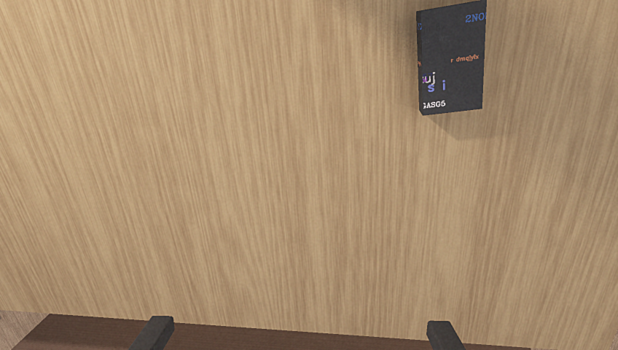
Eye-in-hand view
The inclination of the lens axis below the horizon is 64°.
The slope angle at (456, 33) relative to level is 0°.
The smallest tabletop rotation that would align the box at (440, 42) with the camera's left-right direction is 81°.
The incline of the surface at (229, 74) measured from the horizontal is 0°.
